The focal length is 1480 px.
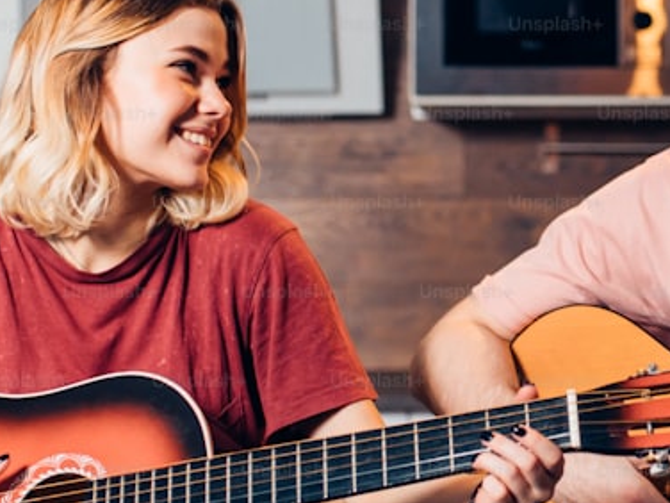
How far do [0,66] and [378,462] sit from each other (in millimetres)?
2544

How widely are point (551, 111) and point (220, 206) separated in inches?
76.0

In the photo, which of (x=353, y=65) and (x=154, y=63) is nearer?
(x=154, y=63)

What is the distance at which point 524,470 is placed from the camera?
4.24ft

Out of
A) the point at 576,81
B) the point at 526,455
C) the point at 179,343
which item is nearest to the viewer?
the point at 526,455

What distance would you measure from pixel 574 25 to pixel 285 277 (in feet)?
5.76

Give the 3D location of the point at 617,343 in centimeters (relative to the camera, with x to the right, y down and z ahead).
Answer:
(30, 10, 157)

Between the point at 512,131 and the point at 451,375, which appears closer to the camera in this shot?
the point at 451,375

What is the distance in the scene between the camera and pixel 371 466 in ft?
4.42

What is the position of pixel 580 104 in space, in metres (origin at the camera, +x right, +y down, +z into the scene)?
(0.54, -0.32, 3.22)

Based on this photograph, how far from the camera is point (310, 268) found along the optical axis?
1.62 metres

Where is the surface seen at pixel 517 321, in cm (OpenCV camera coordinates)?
(21, 8, 169)

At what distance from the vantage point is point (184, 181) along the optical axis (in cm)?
159

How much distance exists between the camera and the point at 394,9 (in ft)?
11.6

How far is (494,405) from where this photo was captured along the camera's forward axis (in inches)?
59.2

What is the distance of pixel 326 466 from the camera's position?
1.35m

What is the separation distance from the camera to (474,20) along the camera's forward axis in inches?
126

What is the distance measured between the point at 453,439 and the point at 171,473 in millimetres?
260

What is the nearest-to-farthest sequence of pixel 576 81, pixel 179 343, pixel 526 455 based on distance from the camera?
pixel 526 455 < pixel 179 343 < pixel 576 81

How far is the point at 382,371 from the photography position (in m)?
3.43

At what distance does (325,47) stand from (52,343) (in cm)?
192

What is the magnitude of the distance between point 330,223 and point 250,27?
0.53m

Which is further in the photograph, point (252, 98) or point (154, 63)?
point (252, 98)
